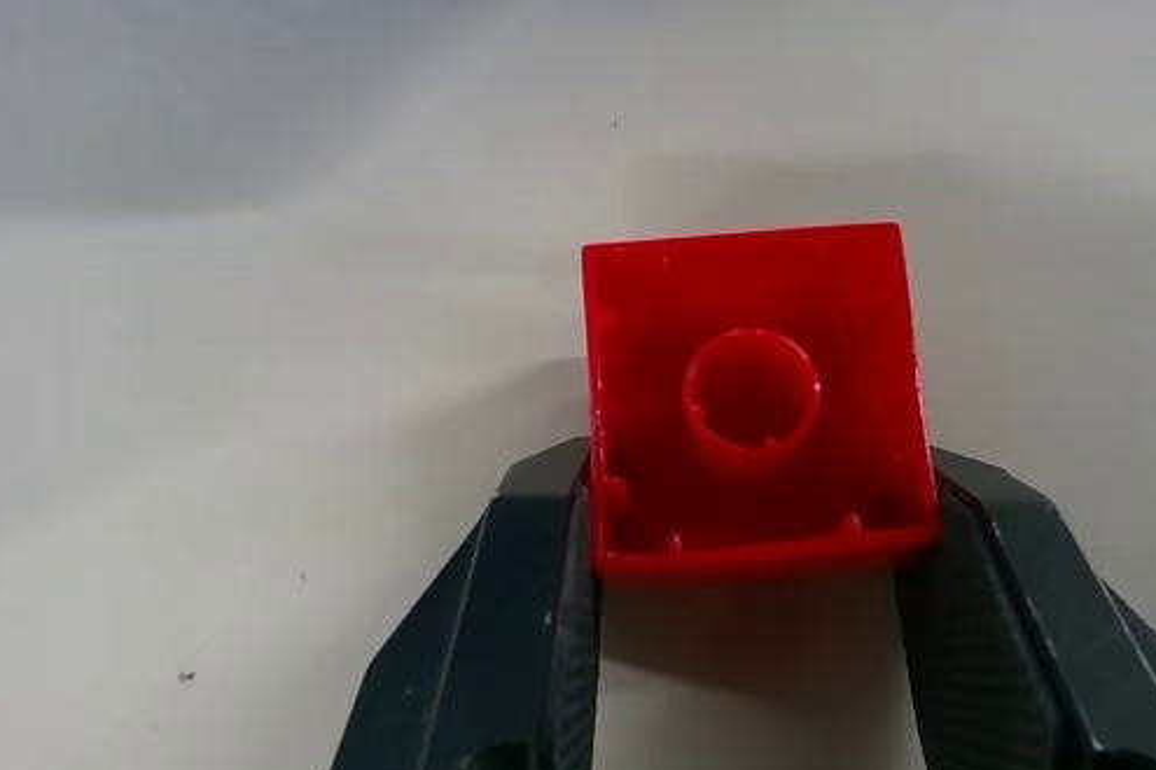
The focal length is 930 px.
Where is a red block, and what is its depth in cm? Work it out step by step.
Location: (753, 400)
Endpoints: (592, 417), (919, 392)
Size in the image = √((919 − 592)² + (417 − 392)²) = 328 px
Actual size ≈ 3.2 cm
Distance = focal length × actual size ÷ size in the image = 930 × 3.2 ÷ 328 = 9.1 cm
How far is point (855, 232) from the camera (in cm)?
9.4
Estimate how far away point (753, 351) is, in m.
0.091
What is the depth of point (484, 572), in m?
0.074
